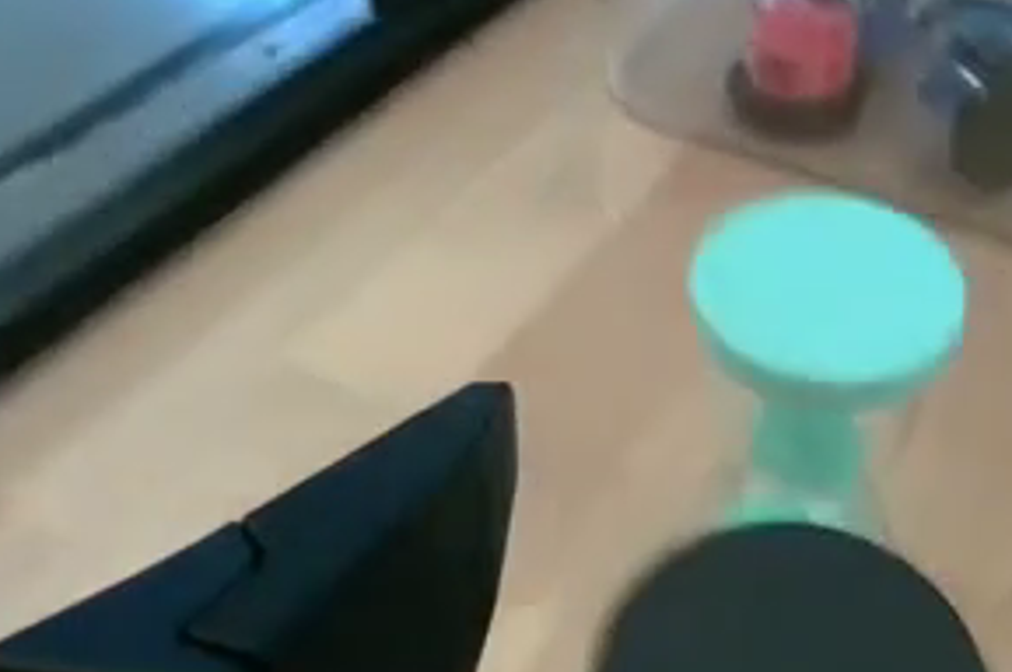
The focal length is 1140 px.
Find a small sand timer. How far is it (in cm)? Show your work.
Pixel: (828, 281)
Edges: (707, 348), (937, 373)
Apparent span = √((937 - 707)² + (373 - 348)²) = 231 px
True span ≈ 3.5 cm
Distance from the camera = focal length · true span / apparent span = 1140 · 3.5 / 231 = 17.3 cm
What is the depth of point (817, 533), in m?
0.14
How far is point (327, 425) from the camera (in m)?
0.28
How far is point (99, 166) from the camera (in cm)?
173.1
